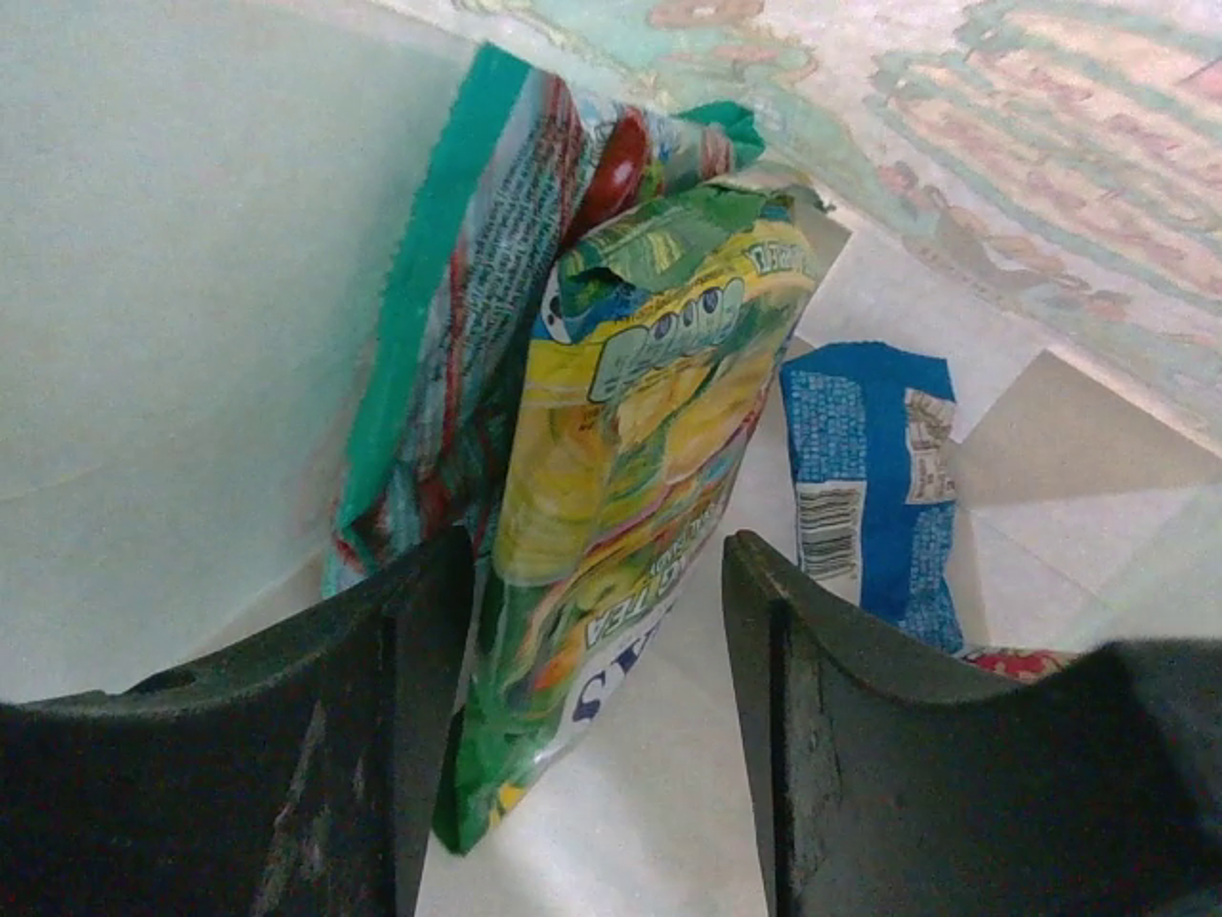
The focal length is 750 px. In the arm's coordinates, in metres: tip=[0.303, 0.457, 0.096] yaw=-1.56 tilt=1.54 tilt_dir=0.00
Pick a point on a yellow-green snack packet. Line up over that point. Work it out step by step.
Yellow-green snack packet: pixel (640, 440)
Spot straight below the gripper: (609, 538)
Error right in the picture ≈ -0.003 m
Error up in the picture ≈ 0.006 m
Picture right, in the arm's axes = (cos(yaw), sin(yaw)) = (cos(-1.56), sin(-1.56)) = (0.011, -1.000)
Picture up, in the arm's axes = (-sin(yaw), cos(yaw)) = (1.000, 0.011)
Move = error right * picture right + error up * picture up = -0.003 * (0.011, -1.000) + 0.006 * (1.000, 0.011) = (0.006, 0.003) m
Target = tip + move = (0.303, 0.457) + (0.006, 0.003) = (0.309, 0.460) m
Length of the move = sqrt(0.006^2 + 0.003^2) = 0.007 m
Lined up before the move (within 0.02 m)? 0.007 < 0.02, so yes
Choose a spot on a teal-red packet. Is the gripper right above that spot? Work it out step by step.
Teal-red packet: pixel (449, 344)
Spot straight below the gripper: (609, 538)
Error right in the picture ≈ -0.039 m
Error up in the picture ≈ 0.015 m
Picture right, in the arm's axes = (cos(yaw), sin(yaw)) = (cos(-1.56), sin(-1.56)) = (0.011, -1.000)
Picture up, in the arm's axes = (-sin(yaw), cos(yaw)) = (1.000, 0.011)
Move = error right * picture right + error up * picture up = -0.039 * (0.011, -1.000) + 0.015 * (1.000, 0.011) = (0.015, 0.039) m
Target = tip + move = (0.303, 0.457) + (0.015, 0.039) = (0.318, 0.496) m
Length of the move = sqrt(0.015^2 + 0.039^2) = 0.042 m
Lined up (within 0.02 m)? 0.042 >= 0.02, so no
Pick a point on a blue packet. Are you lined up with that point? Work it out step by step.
Blue packet: pixel (869, 480)
Spot straight below the gripper: (609, 538)
Error right in the picture ≈ 0.094 m
Error up in the picture ≈ 0.056 m
Picture right, in the arm's axes = (cos(yaw), sin(yaw)) = (cos(-1.56), sin(-1.56)) = (0.011, -1.000)
Picture up, in the arm's axes = (-sin(yaw), cos(yaw)) = (1.000, 0.011)
Move = error right * picture right + error up * picture up = 0.094 * (0.011, -1.000) + 0.056 * (1.000, 0.011) = (0.057, -0.093) m
Target = tip + move = (0.303, 0.457) + (0.057, -0.093) = (0.360, 0.364) m
Length of the move = sqrt(0.057^2 + (-0.093)^2) = 0.109 m
Lined up (within 0.02 m)? 0.109 >= 0.02, so no
